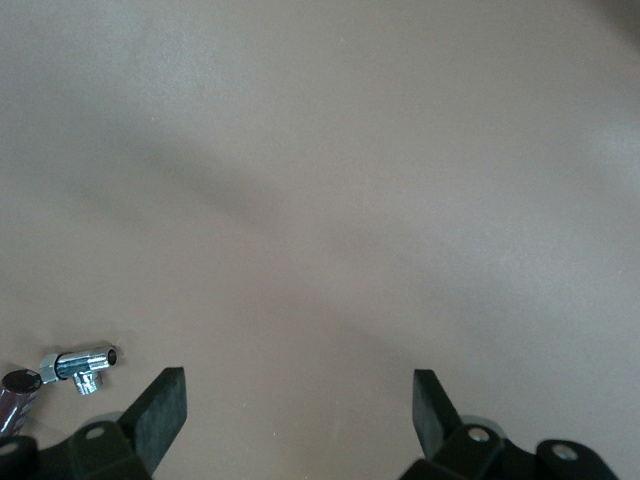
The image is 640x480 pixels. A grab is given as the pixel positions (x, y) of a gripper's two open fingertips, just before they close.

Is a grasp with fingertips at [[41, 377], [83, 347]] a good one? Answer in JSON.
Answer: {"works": false, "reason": "finger_hits_object"}

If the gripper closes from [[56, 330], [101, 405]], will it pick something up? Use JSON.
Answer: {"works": true}

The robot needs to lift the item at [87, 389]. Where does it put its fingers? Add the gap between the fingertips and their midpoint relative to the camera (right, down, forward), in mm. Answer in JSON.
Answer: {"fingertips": [[78, 339], [91, 397]], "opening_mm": 59, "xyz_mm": [-216, 113, 349]}

